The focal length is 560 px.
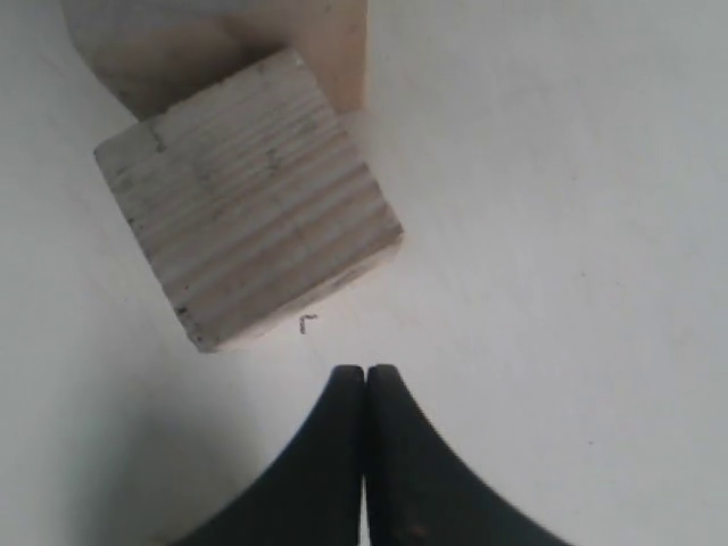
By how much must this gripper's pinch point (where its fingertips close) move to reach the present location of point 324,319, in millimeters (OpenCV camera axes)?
(-10, -12, 42)

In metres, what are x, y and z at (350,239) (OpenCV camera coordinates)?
(-0.002, -0.002, 0.112)

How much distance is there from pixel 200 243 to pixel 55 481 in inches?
3.70

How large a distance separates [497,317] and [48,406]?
12.9 centimetres

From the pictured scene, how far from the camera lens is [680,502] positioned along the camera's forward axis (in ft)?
0.510

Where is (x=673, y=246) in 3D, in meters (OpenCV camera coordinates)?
(0.091, -0.001, 0.166)

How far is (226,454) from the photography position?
0.156 m

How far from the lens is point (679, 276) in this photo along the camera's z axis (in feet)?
0.540

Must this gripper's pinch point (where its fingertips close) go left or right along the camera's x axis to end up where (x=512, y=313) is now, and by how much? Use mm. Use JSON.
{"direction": "right", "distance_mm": 44}

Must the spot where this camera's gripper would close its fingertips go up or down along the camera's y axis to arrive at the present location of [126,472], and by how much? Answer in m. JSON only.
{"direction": "down", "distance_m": 0.029}

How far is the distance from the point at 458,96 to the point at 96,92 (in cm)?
11.0

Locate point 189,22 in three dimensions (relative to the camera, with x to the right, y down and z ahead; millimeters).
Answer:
(-31, -41, 102)

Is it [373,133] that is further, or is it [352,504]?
[373,133]

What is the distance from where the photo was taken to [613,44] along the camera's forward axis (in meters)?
0.175

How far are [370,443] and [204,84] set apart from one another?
0.080 meters

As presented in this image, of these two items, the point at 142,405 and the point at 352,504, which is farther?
the point at 142,405

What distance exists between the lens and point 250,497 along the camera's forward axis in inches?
2.79

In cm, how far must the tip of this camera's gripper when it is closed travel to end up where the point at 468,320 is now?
5.4

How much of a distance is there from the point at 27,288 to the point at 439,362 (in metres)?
0.120

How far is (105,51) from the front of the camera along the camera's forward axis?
10.3 cm

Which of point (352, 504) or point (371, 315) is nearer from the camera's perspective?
point (352, 504)

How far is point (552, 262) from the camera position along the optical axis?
16.5 cm

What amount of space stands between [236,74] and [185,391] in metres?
0.090

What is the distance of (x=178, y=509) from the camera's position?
0.506ft

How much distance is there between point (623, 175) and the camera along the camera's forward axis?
169 mm
